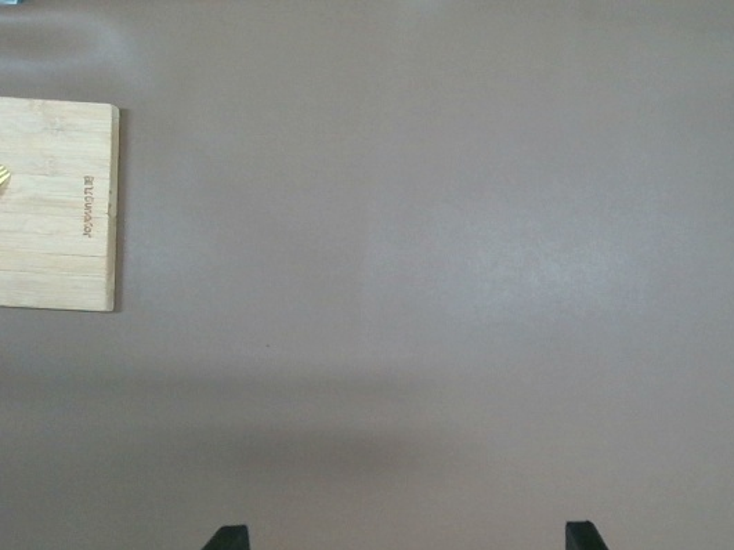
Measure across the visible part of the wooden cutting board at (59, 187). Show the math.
Real size ≈ 23.7 cm
Endpoints: (59, 101), (59, 308)
Size in pixels = 308 - 101 = 207 px
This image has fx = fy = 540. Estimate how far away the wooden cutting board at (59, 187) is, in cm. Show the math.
Distance from the camera = focal length · real size / size in pixels = 540 · 23.7 / 207 = 61.8 cm
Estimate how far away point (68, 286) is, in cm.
61.6
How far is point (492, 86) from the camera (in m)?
0.615
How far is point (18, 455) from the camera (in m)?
0.644
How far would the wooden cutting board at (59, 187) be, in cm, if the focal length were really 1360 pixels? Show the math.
Distance from the camera = focal length · real size / size in pixels = 1360 · 23.7 / 207 = 155.7 cm
